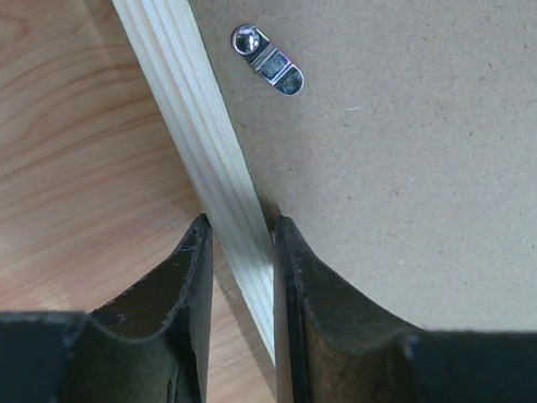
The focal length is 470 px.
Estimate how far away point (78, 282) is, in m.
0.153
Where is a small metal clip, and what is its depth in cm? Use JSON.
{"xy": [261, 54], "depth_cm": 12.7}
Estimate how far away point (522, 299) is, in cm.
21.7
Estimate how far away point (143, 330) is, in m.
0.066
